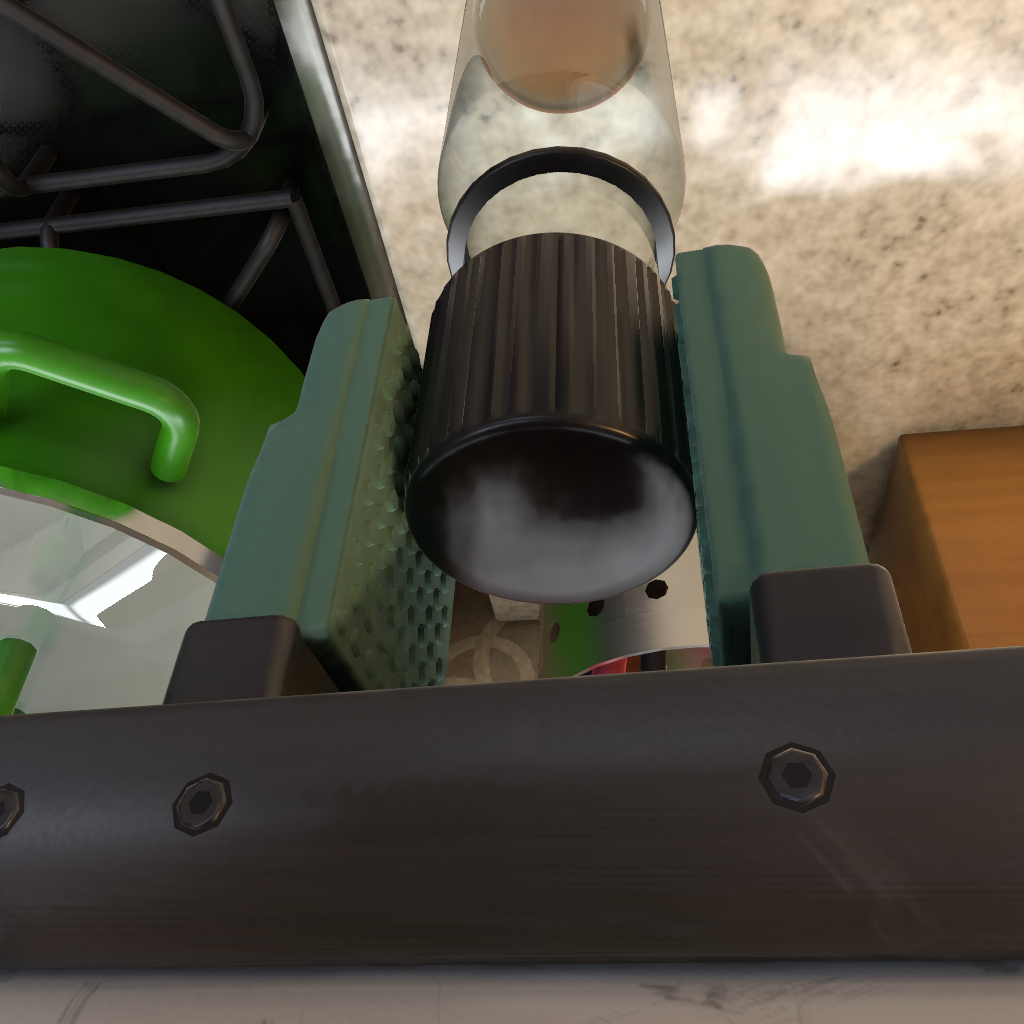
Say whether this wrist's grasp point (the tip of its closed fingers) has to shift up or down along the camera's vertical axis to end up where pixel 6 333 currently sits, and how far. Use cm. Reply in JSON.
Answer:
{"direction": "up", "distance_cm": 3.6}

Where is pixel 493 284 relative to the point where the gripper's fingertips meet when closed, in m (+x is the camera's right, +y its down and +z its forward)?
(-0.009, -0.010, -0.014)

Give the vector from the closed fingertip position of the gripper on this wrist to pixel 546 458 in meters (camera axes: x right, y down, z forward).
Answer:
(-0.002, 0.013, -0.028)

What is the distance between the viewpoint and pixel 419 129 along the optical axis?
1.031ft

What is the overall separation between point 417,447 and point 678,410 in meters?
0.032

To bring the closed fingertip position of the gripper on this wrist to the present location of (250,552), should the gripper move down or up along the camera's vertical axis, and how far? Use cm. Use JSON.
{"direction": "down", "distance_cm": 2.3}

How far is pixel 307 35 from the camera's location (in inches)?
13.77

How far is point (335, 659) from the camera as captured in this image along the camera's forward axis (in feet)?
0.295

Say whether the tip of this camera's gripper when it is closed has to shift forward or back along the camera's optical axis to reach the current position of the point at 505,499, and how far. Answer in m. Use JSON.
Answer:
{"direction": "back", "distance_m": 0.023}

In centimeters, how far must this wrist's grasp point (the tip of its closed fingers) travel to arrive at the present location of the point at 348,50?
21.8

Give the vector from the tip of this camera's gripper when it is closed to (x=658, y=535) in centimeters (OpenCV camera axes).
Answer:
(1.2, 2.1, -1.9)

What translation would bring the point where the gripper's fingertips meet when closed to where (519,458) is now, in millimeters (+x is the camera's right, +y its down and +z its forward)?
(-5, 13, -28)

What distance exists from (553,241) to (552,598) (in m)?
0.047

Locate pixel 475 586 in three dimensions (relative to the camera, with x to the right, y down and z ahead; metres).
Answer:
(-0.005, 0.010, 0.121)

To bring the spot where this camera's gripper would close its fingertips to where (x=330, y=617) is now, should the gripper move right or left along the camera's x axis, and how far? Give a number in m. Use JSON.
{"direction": "left", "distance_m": 0.024}

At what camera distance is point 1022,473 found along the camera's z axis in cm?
39.6

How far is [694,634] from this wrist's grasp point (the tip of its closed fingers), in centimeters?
17.4

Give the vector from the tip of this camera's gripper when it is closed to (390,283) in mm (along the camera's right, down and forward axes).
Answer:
(-65, -92, 310)

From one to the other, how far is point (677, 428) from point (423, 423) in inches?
1.18

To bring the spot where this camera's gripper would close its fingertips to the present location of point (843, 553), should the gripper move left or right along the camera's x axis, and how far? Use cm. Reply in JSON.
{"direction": "right", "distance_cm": 2.2}
